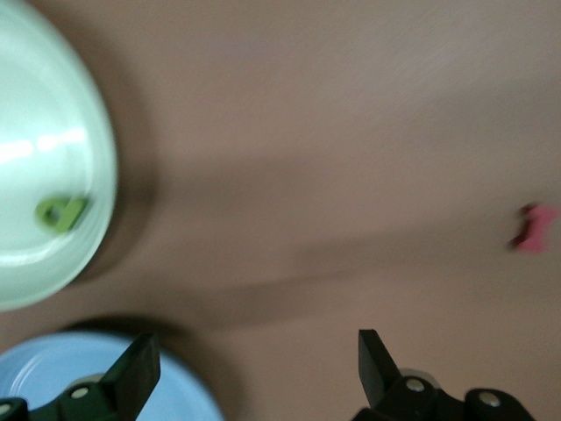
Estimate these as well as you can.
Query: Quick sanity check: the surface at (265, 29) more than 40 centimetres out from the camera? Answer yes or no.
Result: no
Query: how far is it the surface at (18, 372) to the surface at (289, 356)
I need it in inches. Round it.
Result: About 8 inches, straight-line.
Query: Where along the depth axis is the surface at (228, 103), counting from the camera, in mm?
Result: The depth is 215 millimetres.
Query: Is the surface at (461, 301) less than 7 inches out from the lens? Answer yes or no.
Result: no
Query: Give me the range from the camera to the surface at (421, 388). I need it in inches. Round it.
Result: About 4 inches from the camera.
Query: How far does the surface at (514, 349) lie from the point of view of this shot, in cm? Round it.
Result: Around 25 centimetres.
